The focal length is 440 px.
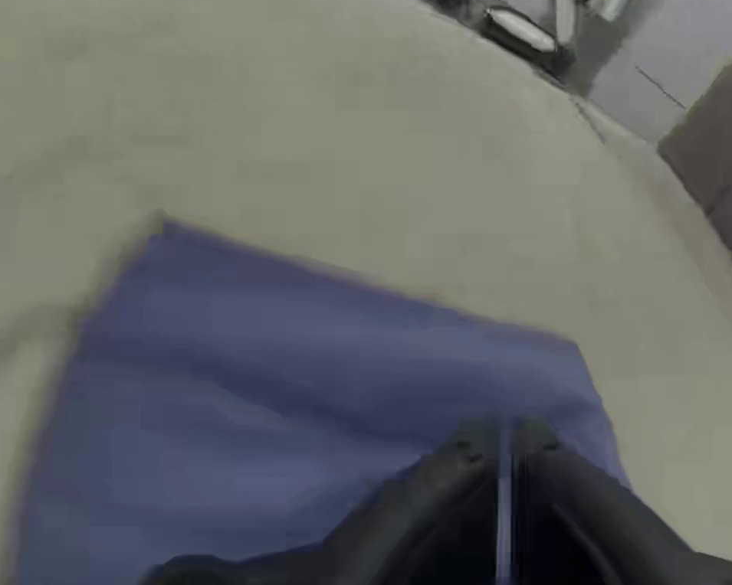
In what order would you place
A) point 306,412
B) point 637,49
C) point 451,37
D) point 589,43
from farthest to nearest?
point 589,43 > point 637,49 > point 451,37 > point 306,412

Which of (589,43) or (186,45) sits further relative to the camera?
(589,43)

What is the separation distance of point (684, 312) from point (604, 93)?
3005 millimetres

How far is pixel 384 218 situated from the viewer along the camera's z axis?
307 mm

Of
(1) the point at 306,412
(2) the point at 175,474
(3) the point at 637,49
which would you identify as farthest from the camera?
(3) the point at 637,49

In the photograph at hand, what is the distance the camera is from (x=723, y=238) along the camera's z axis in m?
0.77

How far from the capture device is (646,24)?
2.18 metres

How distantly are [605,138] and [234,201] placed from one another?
0.84 meters

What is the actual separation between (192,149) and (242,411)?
0.572 feet

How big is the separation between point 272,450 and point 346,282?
11.1 centimetres

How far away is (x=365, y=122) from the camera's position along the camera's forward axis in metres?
0.38

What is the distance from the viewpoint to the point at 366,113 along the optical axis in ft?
1.29

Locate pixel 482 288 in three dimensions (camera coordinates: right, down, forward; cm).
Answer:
(8.3, -0.2, 30.6)

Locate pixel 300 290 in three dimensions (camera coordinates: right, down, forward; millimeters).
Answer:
(-35, -1, 231)

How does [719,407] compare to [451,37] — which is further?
[451,37]

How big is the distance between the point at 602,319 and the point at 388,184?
22.3cm

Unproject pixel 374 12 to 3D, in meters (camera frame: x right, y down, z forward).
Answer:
(-0.013, -0.448, 0.618)

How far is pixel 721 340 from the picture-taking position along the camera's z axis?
44.6cm

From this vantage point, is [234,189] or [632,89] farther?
[632,89]

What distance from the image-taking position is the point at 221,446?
0.537 ft

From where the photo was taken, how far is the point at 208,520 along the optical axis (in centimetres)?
14.2

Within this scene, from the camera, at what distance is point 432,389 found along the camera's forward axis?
22.2 centimetres

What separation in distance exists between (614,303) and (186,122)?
1.318 ft
